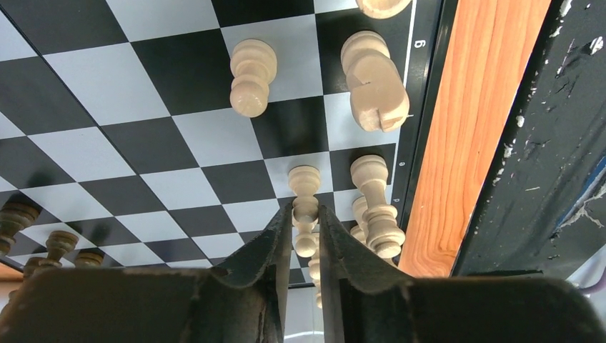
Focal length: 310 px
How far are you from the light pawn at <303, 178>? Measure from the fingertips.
1.6cm

